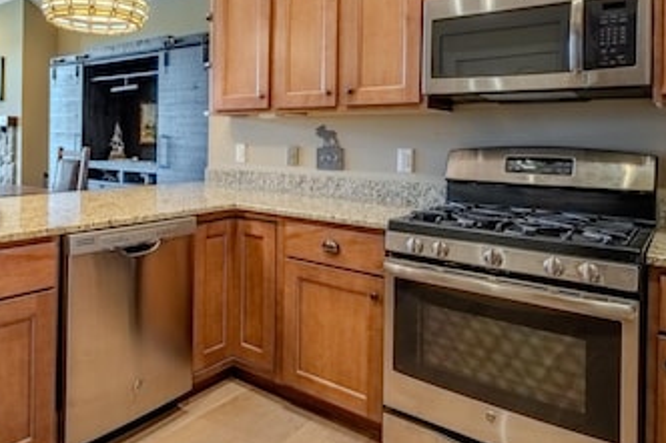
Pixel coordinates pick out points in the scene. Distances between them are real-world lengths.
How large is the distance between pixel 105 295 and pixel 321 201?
1.15 meters

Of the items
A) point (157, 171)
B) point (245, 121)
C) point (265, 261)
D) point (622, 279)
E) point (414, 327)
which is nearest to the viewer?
point (622, 279)

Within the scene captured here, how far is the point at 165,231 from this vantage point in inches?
84.3

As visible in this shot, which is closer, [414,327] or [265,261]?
[414,327]

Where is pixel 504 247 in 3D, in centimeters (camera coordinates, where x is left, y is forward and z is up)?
(-54, 182, -7)

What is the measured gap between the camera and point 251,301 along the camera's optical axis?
2.57m

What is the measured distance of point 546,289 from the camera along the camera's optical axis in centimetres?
179

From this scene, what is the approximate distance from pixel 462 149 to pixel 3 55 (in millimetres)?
6791

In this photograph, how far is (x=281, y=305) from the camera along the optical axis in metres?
2.45

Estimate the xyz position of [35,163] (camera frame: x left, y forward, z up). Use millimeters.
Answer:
(4048, 6481, 779)

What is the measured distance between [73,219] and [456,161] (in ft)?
5.41

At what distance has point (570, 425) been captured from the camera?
1.84m

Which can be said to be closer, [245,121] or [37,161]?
[245,121]

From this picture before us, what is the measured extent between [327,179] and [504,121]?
95 cm

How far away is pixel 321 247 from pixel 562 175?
39.2 inches

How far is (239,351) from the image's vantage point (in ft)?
8.69

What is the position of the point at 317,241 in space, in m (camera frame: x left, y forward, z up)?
(0.08, 2.31, -0.07)

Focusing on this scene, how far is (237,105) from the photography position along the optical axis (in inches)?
110

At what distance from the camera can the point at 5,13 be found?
6.29 metres

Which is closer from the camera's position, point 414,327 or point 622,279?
point 622,279

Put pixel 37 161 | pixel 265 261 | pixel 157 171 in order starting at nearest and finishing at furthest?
pixel 265 261 < pixel 157 171 < pixel 37 161

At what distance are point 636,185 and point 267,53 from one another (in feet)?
5.63

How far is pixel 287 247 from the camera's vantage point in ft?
7.87
